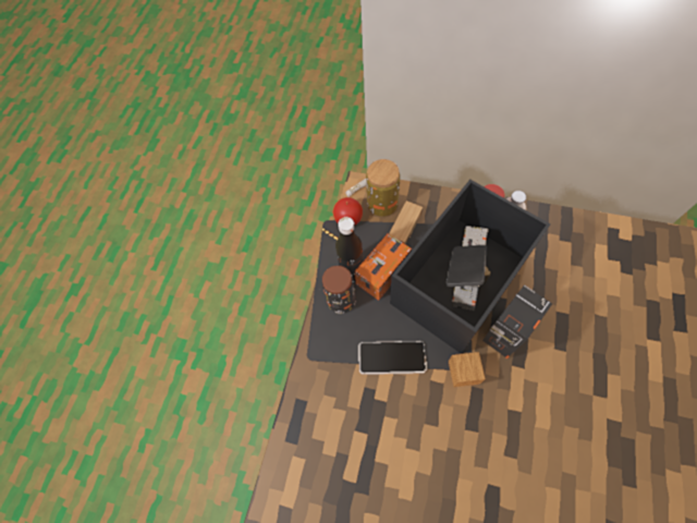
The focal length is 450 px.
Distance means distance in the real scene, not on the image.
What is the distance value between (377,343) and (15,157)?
7.769ft

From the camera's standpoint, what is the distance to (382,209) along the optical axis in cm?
115.5

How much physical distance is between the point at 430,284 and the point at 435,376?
0.219 metres

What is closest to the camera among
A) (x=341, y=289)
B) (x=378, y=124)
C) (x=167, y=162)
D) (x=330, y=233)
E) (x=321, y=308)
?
(x=341, y=289)

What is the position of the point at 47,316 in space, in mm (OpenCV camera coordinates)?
(-1311, 239, 1958)

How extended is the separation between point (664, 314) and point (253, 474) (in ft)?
4.573

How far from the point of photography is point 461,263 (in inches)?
38.37

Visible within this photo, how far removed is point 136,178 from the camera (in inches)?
88.84

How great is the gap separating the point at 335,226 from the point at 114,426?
1264 millimetres

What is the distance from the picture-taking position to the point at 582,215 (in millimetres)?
1158

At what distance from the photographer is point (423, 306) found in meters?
0.950

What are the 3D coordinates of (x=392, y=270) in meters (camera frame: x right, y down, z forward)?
(0.102, 0.021, 1.038)

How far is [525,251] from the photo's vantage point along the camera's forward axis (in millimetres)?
1081

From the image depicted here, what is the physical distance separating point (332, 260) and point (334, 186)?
1.079 m

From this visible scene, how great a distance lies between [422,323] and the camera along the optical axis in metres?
1.036

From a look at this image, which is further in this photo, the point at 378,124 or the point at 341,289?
the point at 378,124

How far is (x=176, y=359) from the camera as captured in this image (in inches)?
72.46

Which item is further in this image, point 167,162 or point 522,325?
point 167,162

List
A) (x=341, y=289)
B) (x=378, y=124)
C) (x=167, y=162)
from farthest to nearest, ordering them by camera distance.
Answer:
(x=167, y=162), (x=378, y=124), (x=341, y=289)

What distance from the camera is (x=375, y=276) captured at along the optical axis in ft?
3.395

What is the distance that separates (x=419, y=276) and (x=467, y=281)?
0.685 ft

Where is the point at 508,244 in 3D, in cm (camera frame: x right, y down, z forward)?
(39.3, -4.2, 110.8)

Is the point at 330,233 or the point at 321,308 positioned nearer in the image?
the point at 321,308
